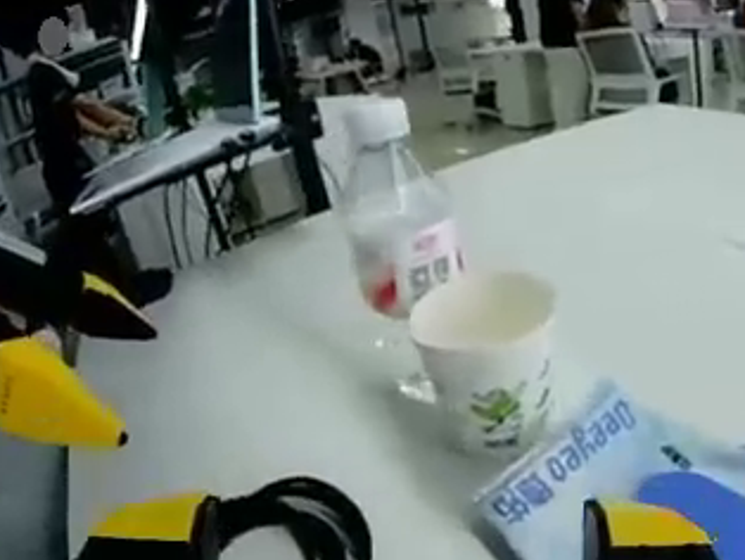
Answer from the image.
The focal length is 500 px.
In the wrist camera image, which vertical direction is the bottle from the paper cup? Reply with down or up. up
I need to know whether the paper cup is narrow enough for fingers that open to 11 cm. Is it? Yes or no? Yes
